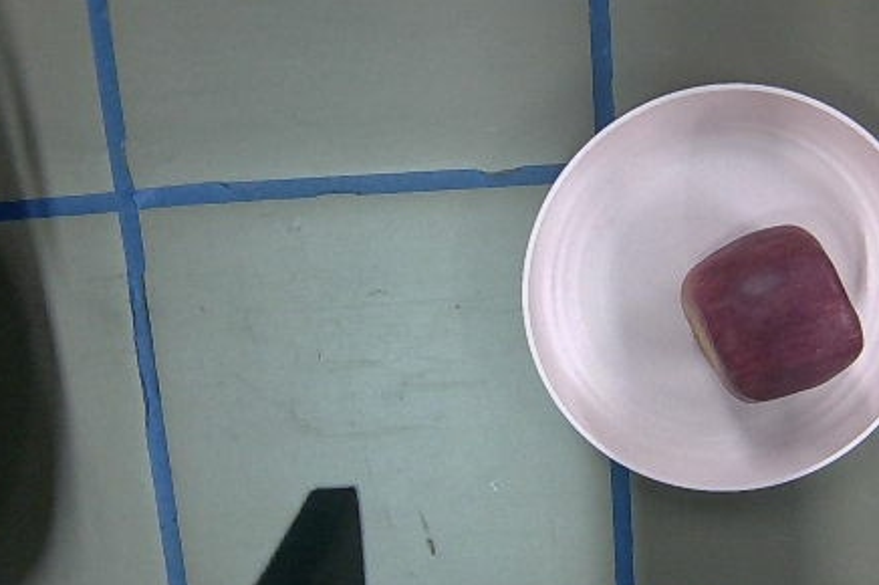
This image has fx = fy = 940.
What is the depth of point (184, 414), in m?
0.484
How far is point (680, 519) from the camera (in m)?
0.496
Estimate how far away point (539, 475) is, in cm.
49.1
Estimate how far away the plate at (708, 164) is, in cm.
45.1
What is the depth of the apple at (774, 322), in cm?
41.0
